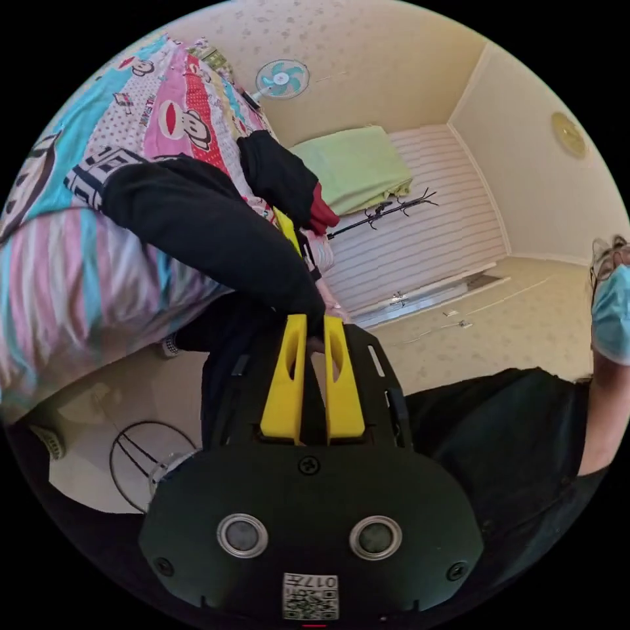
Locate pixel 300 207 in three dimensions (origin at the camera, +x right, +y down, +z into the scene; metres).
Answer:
(-0.069, -0.437, 0.638)

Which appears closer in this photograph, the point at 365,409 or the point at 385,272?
the point at 365,409

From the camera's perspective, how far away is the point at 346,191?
1.81 metres

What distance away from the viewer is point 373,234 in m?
2.31

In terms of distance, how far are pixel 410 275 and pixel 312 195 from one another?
84.23 inches

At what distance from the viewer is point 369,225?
227.6 cm

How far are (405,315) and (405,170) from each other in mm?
1843

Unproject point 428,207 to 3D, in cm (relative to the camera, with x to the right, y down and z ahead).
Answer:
(152.1, -157.3, 202.7)

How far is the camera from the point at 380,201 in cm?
198.2

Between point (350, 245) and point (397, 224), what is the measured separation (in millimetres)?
727

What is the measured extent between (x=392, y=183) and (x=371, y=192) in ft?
0.96

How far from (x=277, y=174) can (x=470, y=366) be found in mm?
1167

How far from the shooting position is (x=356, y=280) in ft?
8.39

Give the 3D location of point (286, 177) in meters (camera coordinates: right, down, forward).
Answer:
(-0.115, -0.510, 0.539)

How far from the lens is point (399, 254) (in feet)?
7.62

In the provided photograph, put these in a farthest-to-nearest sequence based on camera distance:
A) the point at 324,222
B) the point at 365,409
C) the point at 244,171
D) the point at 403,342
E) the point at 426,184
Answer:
the point at 426,184, the point at 403,342, the point at 324,222, the point at 244,171, the point at 365,409

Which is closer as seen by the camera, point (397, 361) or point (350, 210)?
point (397, 361)

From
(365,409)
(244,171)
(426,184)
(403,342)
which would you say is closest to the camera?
(365,409)

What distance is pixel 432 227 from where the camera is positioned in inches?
82.81

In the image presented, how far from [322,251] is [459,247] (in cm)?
238.0

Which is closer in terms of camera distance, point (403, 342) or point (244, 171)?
point (244, 171)

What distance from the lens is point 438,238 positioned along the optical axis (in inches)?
83.90

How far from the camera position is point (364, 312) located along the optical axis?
195.6 cm
